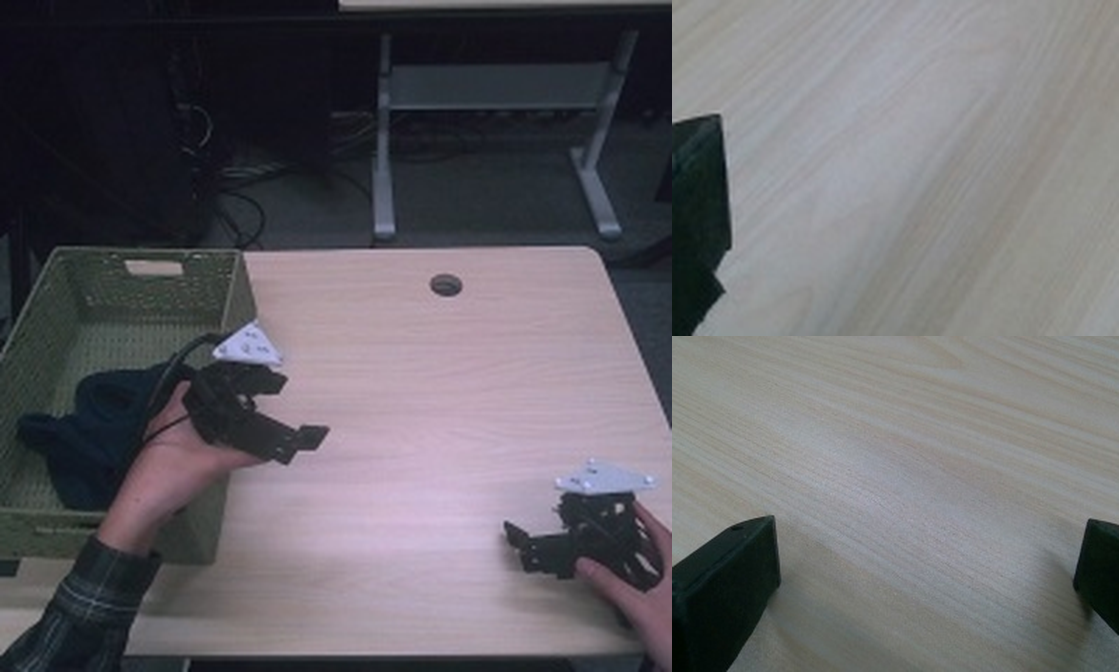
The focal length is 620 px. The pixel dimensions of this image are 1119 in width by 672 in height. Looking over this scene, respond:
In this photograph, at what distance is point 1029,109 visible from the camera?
272 millimetres

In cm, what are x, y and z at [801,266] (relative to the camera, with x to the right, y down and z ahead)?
(-3.5, 3.7, 24.0)

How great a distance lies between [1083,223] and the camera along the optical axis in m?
0.253

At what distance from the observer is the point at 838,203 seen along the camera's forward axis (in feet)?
0.821

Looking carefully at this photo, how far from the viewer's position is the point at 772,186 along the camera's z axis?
25.2 centimetres

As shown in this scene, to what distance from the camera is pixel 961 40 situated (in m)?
0.286

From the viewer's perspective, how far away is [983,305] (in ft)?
0.779

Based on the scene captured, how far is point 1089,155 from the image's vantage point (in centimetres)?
26.5

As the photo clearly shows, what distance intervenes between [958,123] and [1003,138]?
0.81 inches

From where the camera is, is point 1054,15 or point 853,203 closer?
point 853,203

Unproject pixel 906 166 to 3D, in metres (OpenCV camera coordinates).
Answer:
(0.005, -0.001, 0.258)

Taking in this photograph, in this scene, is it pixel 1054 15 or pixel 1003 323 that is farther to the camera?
pixel 1054 15

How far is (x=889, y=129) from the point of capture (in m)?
0.265

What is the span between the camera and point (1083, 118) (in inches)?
10.73

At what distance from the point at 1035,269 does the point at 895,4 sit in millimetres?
139

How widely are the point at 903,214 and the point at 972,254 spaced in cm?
3.1

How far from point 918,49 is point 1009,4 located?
5.4 cm

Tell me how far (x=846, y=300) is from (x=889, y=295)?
0.052 ft

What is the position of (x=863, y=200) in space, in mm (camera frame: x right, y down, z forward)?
(-12, 13, 251)

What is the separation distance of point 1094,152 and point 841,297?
12.4cm
